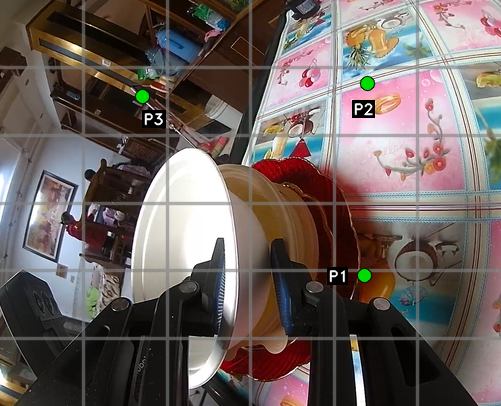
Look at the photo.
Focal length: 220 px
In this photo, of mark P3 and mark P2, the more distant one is mark P3.
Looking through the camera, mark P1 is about 15 centimetres away.
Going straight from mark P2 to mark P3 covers 208 centimetres.
